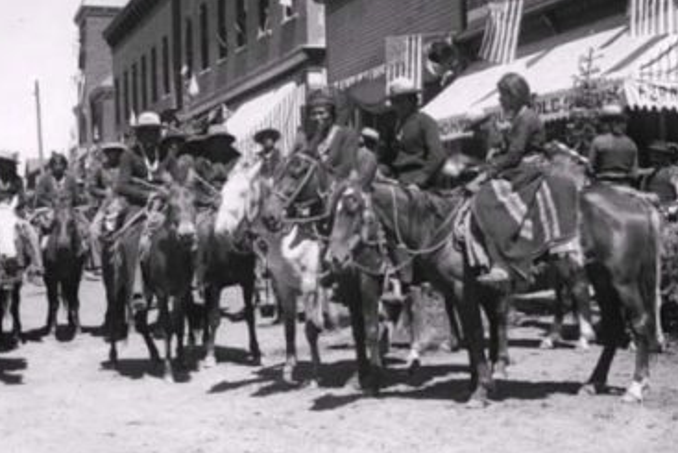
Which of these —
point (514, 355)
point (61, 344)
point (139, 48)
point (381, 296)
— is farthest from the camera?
point (139, 48)

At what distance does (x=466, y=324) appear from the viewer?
342 inches

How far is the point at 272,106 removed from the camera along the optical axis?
2811 cm

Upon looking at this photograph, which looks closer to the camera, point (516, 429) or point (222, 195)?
point (516, 429)

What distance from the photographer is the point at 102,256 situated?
13.0m

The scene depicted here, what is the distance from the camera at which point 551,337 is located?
1193cm

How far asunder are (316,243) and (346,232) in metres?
0.96

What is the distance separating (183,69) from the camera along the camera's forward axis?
38.9m

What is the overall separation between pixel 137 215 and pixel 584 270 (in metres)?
5.19

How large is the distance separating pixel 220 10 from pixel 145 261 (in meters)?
25.5

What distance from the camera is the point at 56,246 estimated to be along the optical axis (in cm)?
1421

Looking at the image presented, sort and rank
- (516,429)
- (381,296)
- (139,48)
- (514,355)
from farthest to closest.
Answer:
1. (139,48)
2. (514,355)
3. (381,296)
4. (516,429)

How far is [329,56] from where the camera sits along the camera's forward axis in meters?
27.7

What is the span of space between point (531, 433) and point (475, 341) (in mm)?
1274

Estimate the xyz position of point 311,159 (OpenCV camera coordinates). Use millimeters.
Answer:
(-270, -639, 9112)

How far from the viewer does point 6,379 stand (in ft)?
35.9

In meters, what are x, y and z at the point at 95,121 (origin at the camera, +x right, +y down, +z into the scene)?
(-15.39, -6.64, 59.14)

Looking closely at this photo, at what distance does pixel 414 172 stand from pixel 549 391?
95.9 inches

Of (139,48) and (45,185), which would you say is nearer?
(45,185)

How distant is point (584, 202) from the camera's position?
358 inches

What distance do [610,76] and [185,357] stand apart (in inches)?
317

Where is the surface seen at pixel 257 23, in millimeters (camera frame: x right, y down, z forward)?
(-2720, -6782, 31438)
